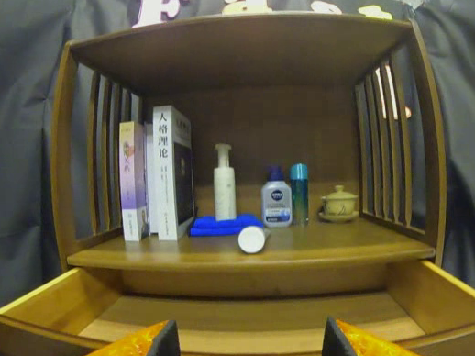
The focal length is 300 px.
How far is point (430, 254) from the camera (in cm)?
34.6
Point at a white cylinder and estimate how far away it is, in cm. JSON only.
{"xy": [250, 238], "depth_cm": 40.3}
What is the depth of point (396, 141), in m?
0.513
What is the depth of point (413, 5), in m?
1.230
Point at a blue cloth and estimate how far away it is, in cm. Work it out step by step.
Pixel: (205, 228)
Edges: (190, 227), (263, 223)
Span in the image = √((263 − 190)² + (227 − 223)²) = 73 px
True span ≈ 13.0 cm
Distance = focal length × true span ÷ span in the image = 300 × 13.0 ÷ 73 = 53.4 cm
